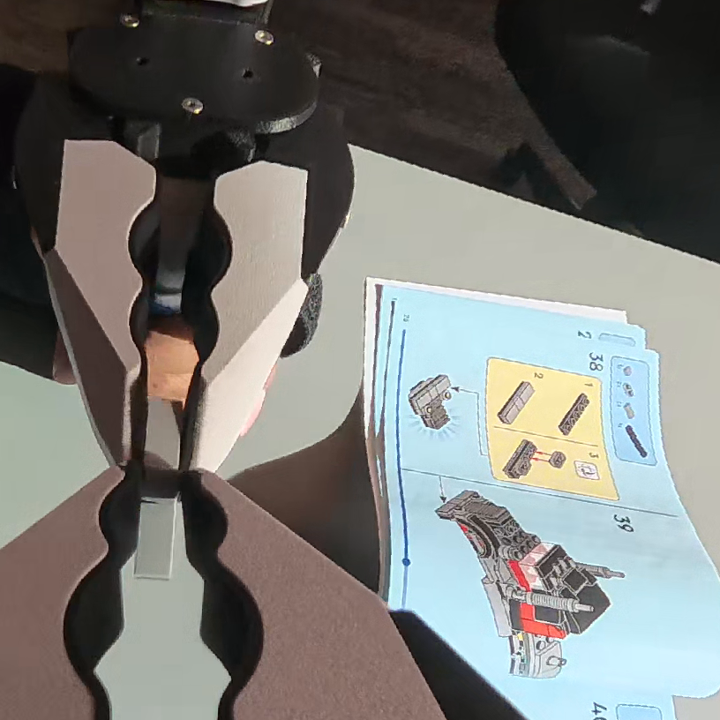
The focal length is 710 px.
Input: What distance separates the spot at (537, 95) from the camera (centimeters)? Number only.
Output: 98.4
Input: What distance separates the spot at (670, 204) from the camera (centimeters)? Number only.
Output: 93.1
Input: What distance separates the spot at (238, 57) from the camera (centimeters)? Number only.
Output: 23.4
Input: What distance separates the spot at (674, 466) from the camera (centimeters)? Number only.
Output: 36.1
Input: What distance separates the spot at (638, 188) from the camera (centimeters)? Number only.
Output: 94.0
Input: What distance separates the spot at (709, 469) from the camera (centimeters)? Number only.
Output: 36.6
